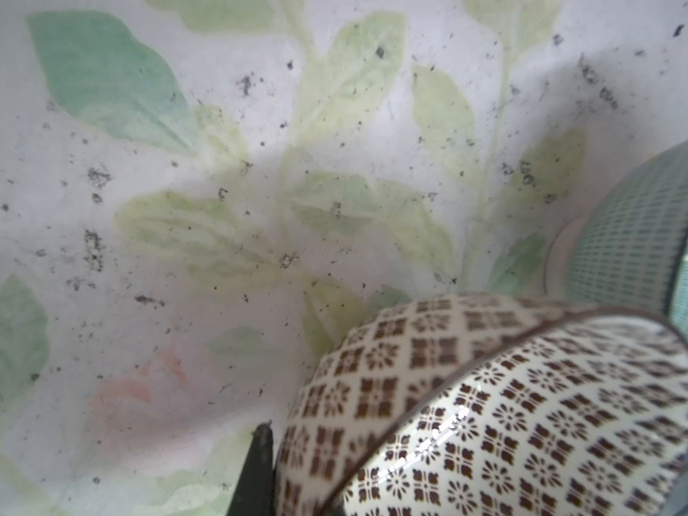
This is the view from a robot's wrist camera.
Distance of the spot at pixel column 464, row 482 relative to the spot at pixel column 367, row 247? (in millimetres)
95 mm
What's the as-the-crow-flies distance from the spot at pixel column 268, row 415 to the spot at pixel column 444, row 244? (in millimetres)
97 mm
Could you estimate how far the spot at pixel column 444, row 244 is from the camera? (in millimetres)
147 mm
does the camera sit more than 300 mm from the spot at pixel column 381, row 3
No
